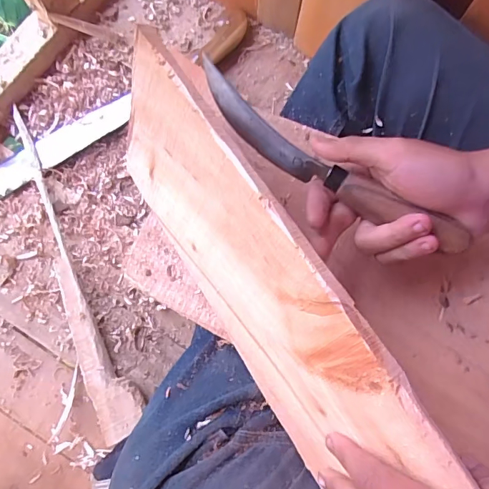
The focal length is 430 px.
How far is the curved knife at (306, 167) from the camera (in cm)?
28.6
